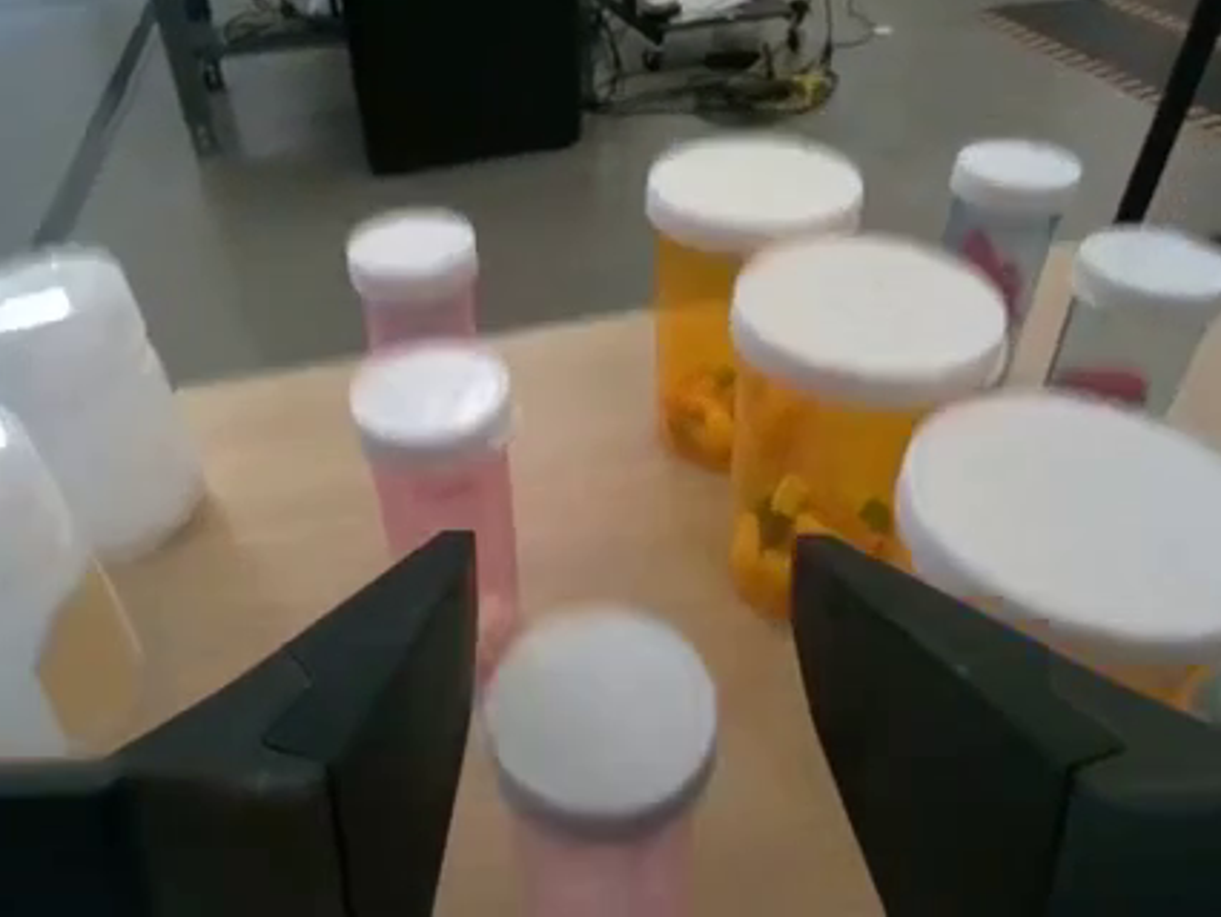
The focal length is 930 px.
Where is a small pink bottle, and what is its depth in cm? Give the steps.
Location: (434, 388)
Endpoints: (383, 512), (511, 508)
Span in the image = sqrt((511 - 383)^2 + (512 - 508)^2) = 128 px
True span ≈ 2.3 cm
Depth = focal length * true span / span in the image = 930 * 2.3 / 128 = 16.7 cm
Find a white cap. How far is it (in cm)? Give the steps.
Location: (867, 316)
Endpoints: (732, 322), (1004, 322)
Span in the image = 1004 - 732 = 272 px
True span ≈ 4.5 cm
Depth = focal length * true span / span in the image = 930 * 4.5 / 272 = 15.4 cm
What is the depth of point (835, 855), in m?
0.155
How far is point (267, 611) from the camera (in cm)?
19.8
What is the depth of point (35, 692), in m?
0.158
